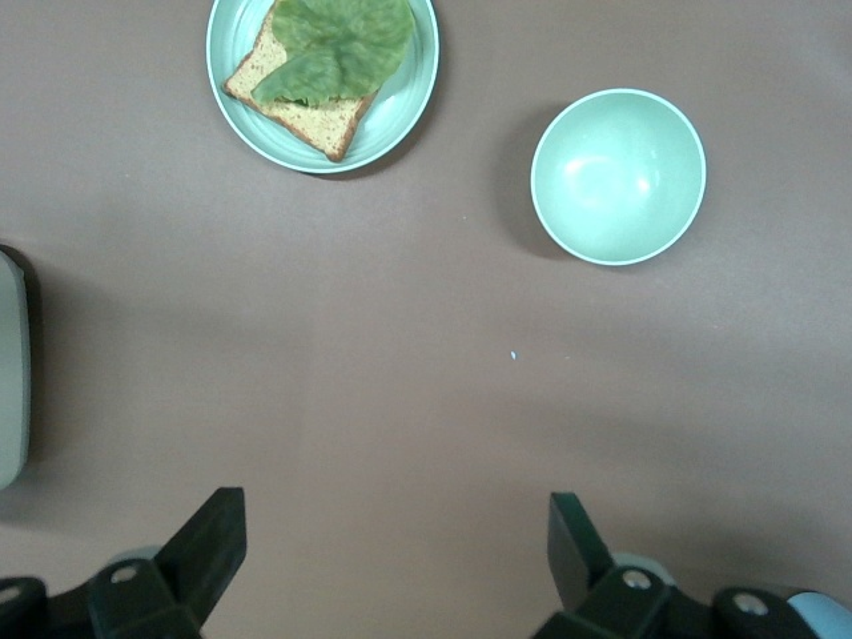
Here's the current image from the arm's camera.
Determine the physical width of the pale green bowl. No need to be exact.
Looks like 5in.
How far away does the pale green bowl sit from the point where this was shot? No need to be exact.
Maybe 17in.
